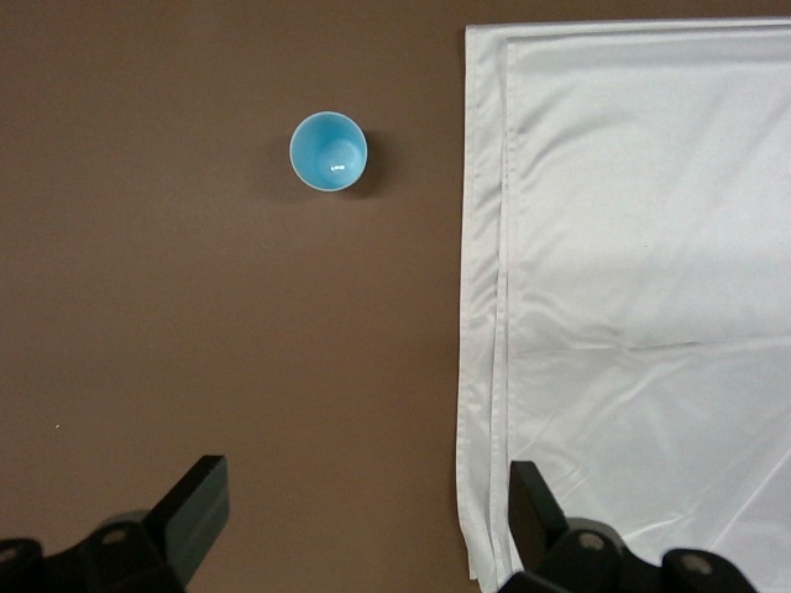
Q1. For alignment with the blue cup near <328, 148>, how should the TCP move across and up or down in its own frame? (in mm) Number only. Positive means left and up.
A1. [+70, +200]

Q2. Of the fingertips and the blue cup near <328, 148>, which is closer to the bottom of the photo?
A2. the fingertips

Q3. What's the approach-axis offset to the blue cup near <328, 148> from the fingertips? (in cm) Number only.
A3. 38.8

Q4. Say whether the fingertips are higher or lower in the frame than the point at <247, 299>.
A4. lower

